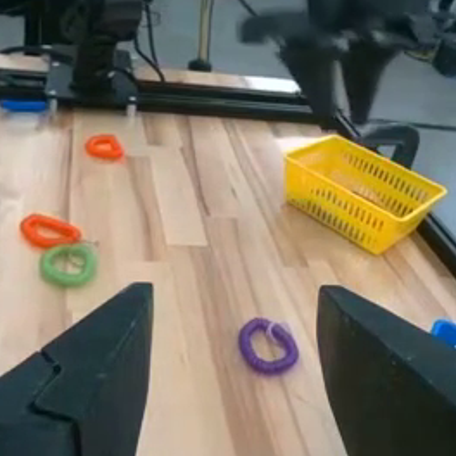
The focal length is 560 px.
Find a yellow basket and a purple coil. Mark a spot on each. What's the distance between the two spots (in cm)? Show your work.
Yellow basket: pixel (356, 208), depth ~ 57.0 cm
Purple coil: pixel (275, 332), depth ~ 45.9 cm
Gap in the image plane ~ 14.2 cm
Depth gap = 57.0 - 45.9 = 11.1 cm
Distance = sqrt(gap in the image plane**2 + depth gap**2) = sqrt(14.2**2 + 11.1**2) = 18.0 cm
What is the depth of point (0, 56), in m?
0.867
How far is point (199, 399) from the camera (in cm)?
39.7
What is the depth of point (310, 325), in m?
0.479
